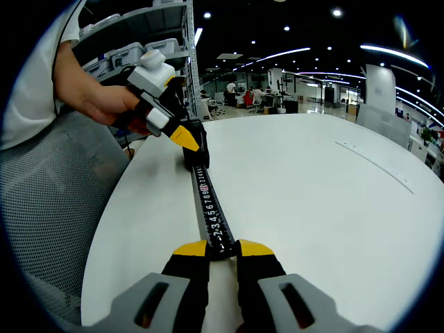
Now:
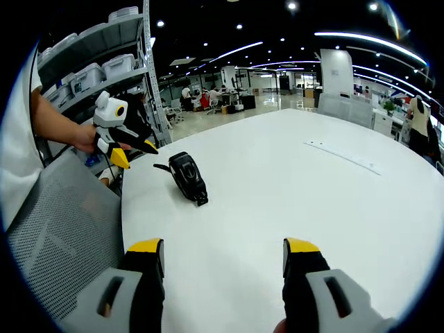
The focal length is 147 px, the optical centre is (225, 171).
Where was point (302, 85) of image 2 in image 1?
[346, 100]
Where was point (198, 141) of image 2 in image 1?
[228, 125]
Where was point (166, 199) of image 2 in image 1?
[170, 166]
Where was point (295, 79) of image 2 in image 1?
[340, 93]
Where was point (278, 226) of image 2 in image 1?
[282, 220]
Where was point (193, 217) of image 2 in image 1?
[186, 186]
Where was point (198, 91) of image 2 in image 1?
[244, 88]
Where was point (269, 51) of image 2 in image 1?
[316, 59]
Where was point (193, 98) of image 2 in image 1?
[237, 94]
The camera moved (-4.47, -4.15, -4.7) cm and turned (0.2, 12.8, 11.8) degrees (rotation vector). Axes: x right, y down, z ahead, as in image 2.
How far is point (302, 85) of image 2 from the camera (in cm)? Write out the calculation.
In image 1: (346, 100)
Lens distortion: too large to triangulate
Depth by eye ≈ 479.9 cm
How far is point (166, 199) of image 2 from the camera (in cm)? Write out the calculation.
In image 1: (170, 166)
Lens distortion: small
With the camera's turn undone = (170, 166) rotated by (-0.2, -12.8, -11.8) degrees = (129, 182)
Parallax in x = 129 − 166 = -37 px
Pixels from centre = 129 − 225 = -96 px
Depth = (focal length × move right − pixels from centre × move ahead) / parallax = (147 × (-4.47) − (-96) × (-4.7)) / (-37) = (-657.09 − 451.2) / (-37) = -1108.29 / (-37) = 30.0 cm
